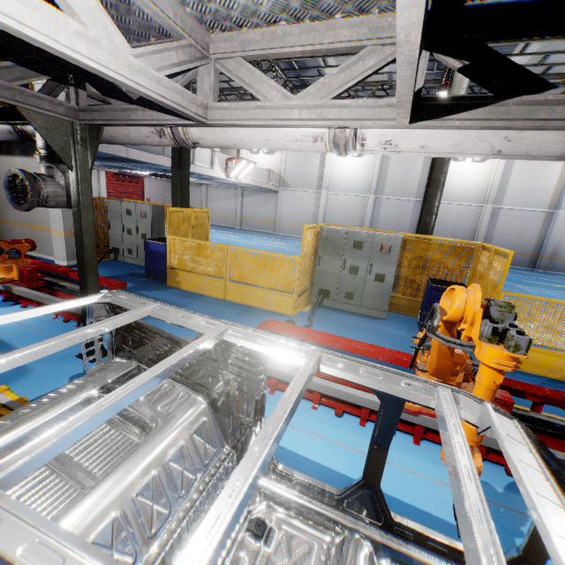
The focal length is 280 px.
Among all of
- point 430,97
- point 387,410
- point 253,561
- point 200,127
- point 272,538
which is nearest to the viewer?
point 387,410

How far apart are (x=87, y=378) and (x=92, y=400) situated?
0.23m

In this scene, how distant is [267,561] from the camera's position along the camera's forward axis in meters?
1.90

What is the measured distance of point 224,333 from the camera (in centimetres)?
181

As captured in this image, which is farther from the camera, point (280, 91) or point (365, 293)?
point (365, 293)

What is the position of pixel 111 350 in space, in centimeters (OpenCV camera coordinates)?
(-161, 64, 266)

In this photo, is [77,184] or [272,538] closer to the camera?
[272,538]

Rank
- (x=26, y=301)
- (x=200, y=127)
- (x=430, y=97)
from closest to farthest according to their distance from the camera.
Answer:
(x=430, y=97), (x=200, y=127), (x=26, y=301)

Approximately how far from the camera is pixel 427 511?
2670mm

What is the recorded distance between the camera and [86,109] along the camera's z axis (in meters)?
3.61

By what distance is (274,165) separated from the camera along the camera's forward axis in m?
25.1

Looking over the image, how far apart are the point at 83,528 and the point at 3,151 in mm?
12947

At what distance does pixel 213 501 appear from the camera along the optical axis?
2.10m

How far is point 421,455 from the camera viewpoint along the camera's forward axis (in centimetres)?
329

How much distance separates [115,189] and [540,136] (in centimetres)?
2738

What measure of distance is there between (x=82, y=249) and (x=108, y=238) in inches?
304

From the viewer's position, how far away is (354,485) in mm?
2018

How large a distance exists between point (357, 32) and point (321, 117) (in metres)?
0.69

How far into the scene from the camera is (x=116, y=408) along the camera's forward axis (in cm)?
111

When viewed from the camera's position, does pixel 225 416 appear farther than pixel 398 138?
No

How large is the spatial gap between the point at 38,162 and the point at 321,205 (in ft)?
61.8

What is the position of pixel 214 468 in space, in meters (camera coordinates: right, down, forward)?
(-0.53, 1.44, 2.19)

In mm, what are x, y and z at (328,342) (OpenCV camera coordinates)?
(754, 984, 4598)
